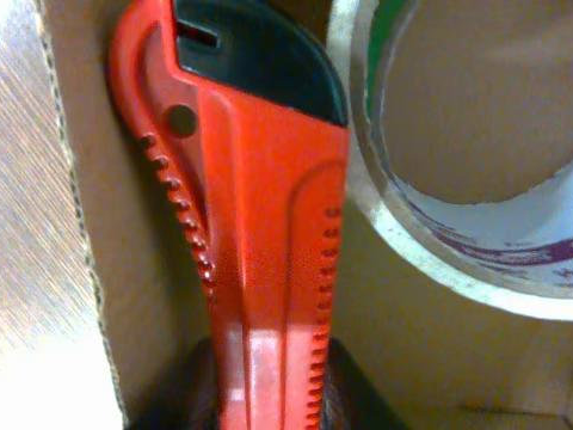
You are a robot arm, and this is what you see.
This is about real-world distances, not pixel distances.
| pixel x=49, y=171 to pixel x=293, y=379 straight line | 0.14 m |
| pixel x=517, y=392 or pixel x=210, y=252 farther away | Pixel x=517, y=392 |
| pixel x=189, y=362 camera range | 0.08 m |
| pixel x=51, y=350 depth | 0.19 m |
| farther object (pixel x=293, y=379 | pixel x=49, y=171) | Pixel x=49, y=171 |
